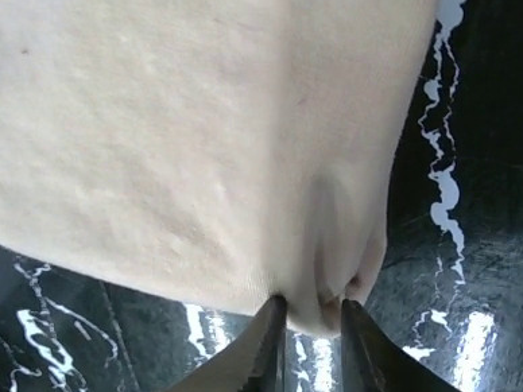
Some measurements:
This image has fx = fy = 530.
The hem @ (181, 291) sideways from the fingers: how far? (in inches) 1.6 in to the left.
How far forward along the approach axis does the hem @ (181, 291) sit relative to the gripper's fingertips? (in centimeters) 1.5 cm.
